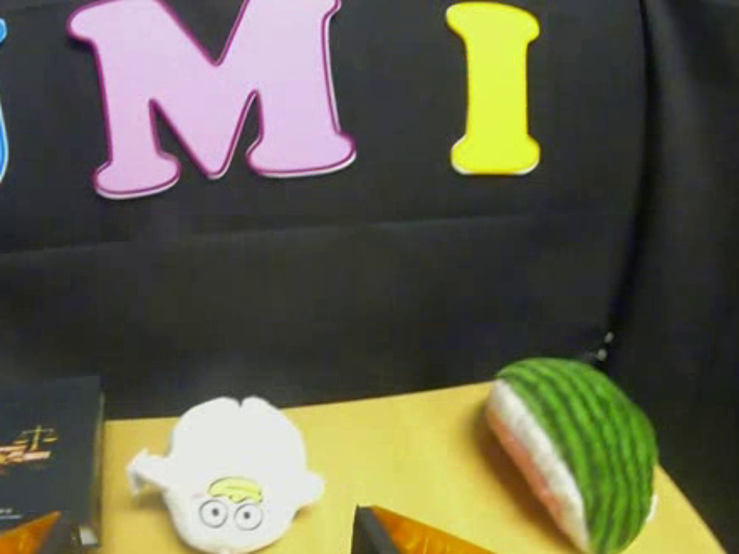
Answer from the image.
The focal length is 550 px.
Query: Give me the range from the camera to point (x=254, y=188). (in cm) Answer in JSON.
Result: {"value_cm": 73.1}
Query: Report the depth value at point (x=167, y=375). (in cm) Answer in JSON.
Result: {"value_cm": 79.1}
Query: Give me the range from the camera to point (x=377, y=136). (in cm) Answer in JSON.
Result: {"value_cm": 76.2}
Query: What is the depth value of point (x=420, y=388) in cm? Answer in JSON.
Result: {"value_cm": 97.0}
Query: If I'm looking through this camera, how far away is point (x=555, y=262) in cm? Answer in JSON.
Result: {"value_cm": 96.9}
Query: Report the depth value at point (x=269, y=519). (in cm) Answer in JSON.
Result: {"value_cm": 47.7}
